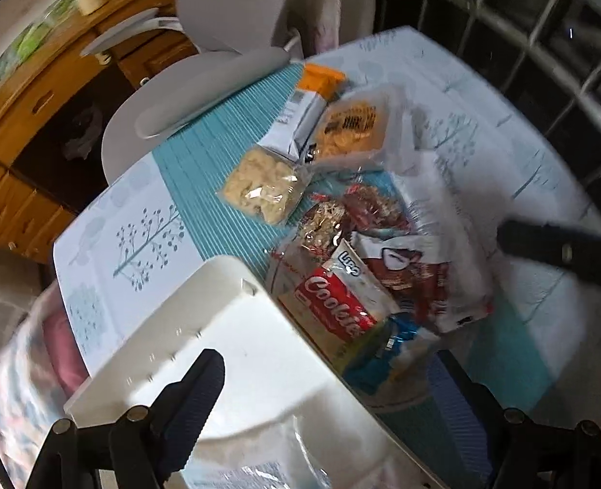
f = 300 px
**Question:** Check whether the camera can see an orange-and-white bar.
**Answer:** Yes.

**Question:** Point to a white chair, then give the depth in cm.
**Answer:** <210, 92>, 33.4 cm

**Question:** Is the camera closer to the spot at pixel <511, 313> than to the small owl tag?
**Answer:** Not visible.

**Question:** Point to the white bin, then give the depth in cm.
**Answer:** <247, 349>, 25.7 cm

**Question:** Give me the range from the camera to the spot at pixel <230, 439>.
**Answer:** 21.9 cm.

